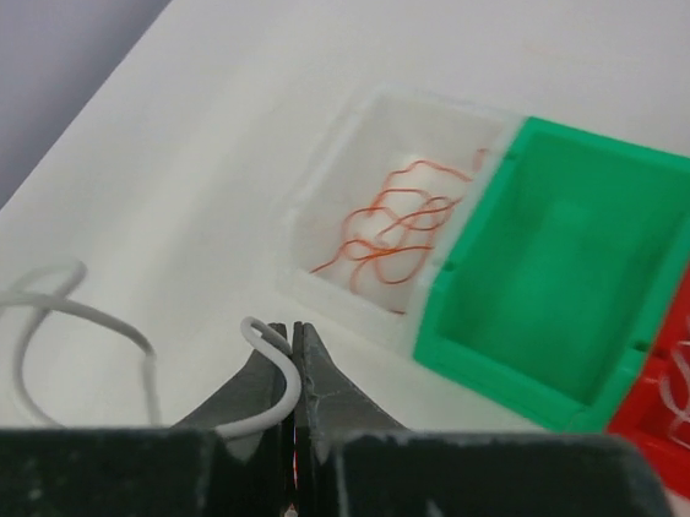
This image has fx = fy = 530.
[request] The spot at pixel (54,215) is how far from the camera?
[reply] 558 millimetres
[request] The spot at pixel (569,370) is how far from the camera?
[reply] 374 millimetres
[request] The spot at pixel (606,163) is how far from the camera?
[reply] 365 millimetres
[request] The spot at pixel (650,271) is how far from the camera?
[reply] 390 millimetres
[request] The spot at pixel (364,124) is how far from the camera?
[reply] 423 millimetres
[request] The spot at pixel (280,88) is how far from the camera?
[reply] 556 millimetres
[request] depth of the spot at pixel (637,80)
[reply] 461 millimetres
